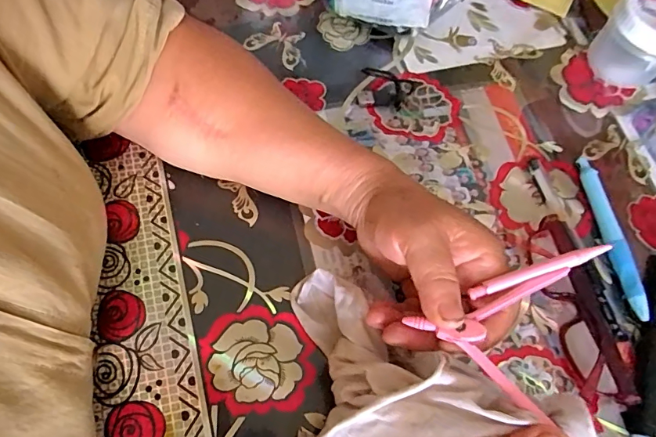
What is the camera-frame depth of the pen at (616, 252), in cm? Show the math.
Edge pixels: (583, 155), (644, 323)
True size parallel to the image plane ≈ 13.2 cm
Size in the image = √((644 - 583)² + (323 - 155)²) = 179 px
Focal length ≈ 440 px
Depth = focal length · true size / size in the image = 440 · 13.2 / 179 = 32.4 cm
